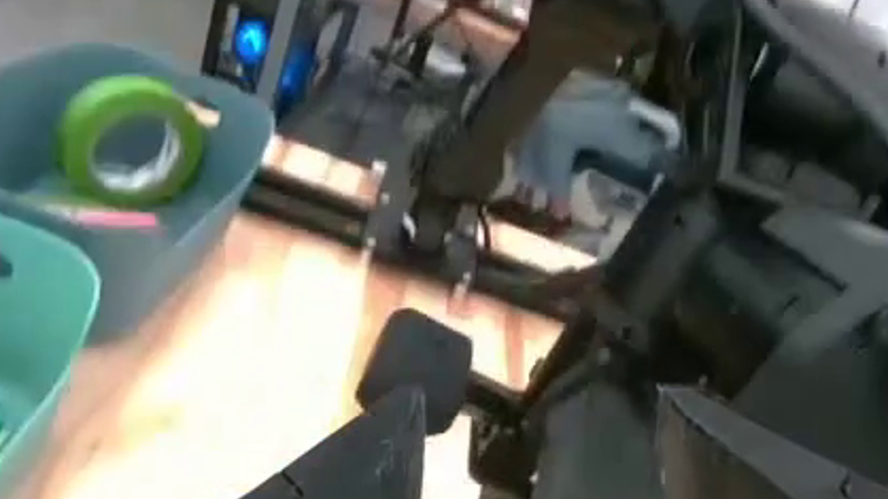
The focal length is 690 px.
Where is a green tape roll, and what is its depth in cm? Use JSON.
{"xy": [117, 100], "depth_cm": 55.8}
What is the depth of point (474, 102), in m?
0.614
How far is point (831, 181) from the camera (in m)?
0.230
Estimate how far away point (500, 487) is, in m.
0.285
